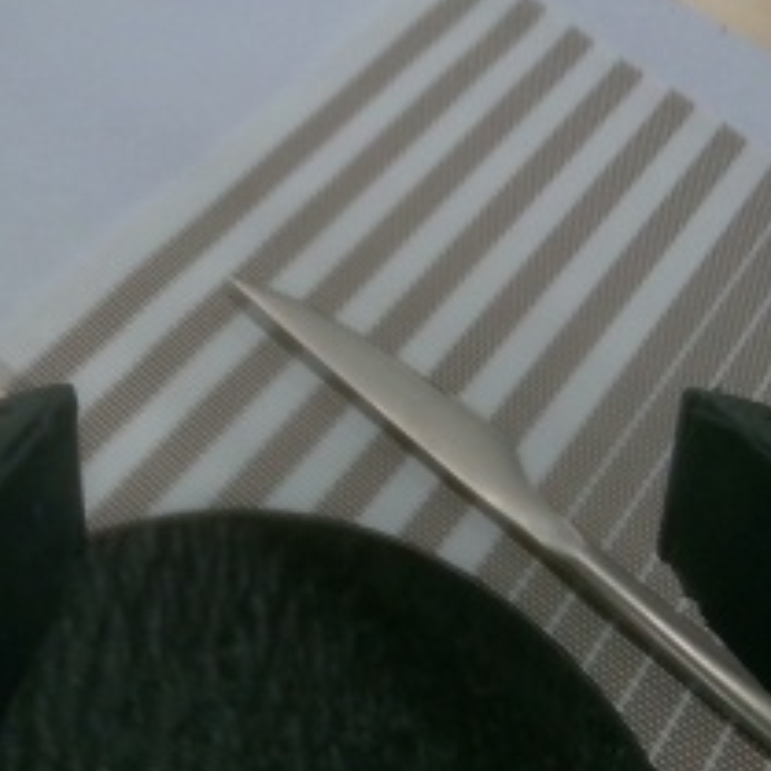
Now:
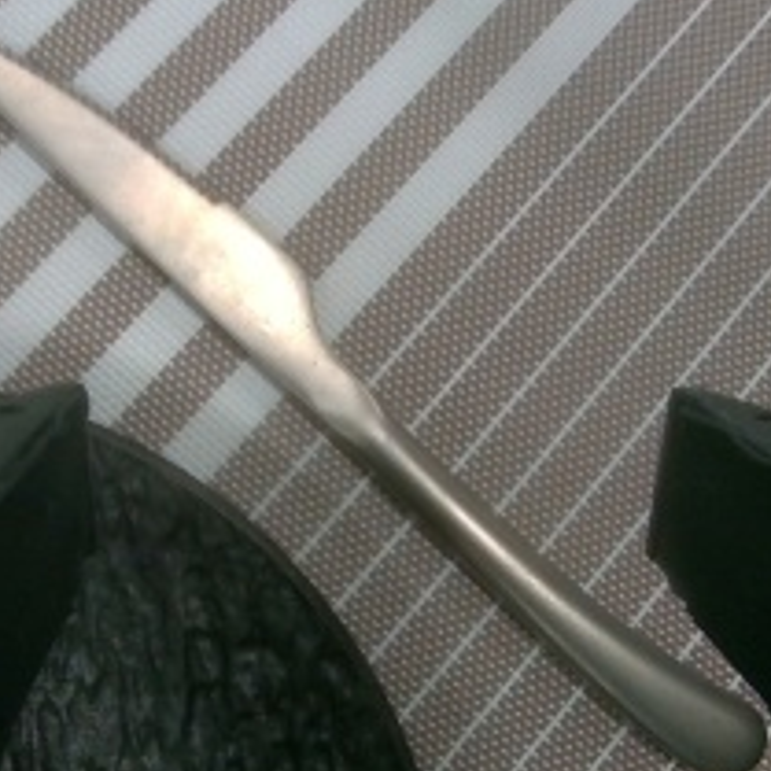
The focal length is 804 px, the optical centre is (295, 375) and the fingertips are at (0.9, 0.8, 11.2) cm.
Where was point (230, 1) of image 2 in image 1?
[431, 271]
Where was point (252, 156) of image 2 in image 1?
[460, 366]
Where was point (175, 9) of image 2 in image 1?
[397, 274]
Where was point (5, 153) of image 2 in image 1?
[290, 365]
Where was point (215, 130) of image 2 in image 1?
[434, 348]
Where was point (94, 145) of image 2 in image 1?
[353, 355]
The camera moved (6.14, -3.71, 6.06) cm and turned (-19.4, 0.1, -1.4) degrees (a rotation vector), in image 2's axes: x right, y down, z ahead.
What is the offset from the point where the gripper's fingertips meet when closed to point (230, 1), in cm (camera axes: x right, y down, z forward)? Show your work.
Match in image 1: (431, 271)
Lens distortion: small
With the camera's turn undone = (431, 271) rotated by (19.4, -0.1, 1.4) degrees = (451, -27)
Shift in x = 451 - 230 = 221 px
Pixels from centre = 451 - 295 = 156 px
Depth = (focal length · move right - pixels from centre · move ahead) / shift = (804 · 6.14 - 156 · 6.06) / 221 = (4936.56 - 945.36) / 221 = 3991.2 / 221 = 18.1 cm
Right of the camera = (x - centre x) · depth / focal length = (230 - 295) · 18.1 / 804 = -1.5 cm
Down from the camera = (y - centre y) · depth / focal length = (1 - 375) · 18.1 / 804 = -8.4 cm
From the fingertips = (right, down, depth) - fingertips = (-1.5, -8.4, 18.1) - (0.9, 0.8, 11.2) = (-2.4, -9.2, 6.9) cm
Between the fingers? no
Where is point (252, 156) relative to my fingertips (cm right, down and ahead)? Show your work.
Match in image 1: (460, 366)
Lens distortion: small
With the camera's turn undone = (460, 366) rotated by (19.4, -0.1, 1.4) degrees = (473, 86)
Shift in x = 473 - 252 = 221 px
Pixels from centre = 473 - 295 = 178 px
Depth = (focal length · move right - pixels from centre · move ahead) / shift = (804 · 6.14 - 178 · 6.06) / 221 = (4936.56 - 1078.68) / 221 = 3857.88 / 221 = 17.5 cm
Right of the camera = (x - centre x) · depth / focal length = (252 - 295) · 17.5 / 804 = -0.9 cm
Down from the camera = (y - centre y) · depth / focal length = (156 - 375) · 17.5 / 804 = -4.8 cm
From the fingertips = (right, down, depth) - fingertips = (-0.9, -4.8, 17.5) - (0.9, 0.8, 11.2) = (-1.8, -5.6, 6.3) cm
Between the fingers? no
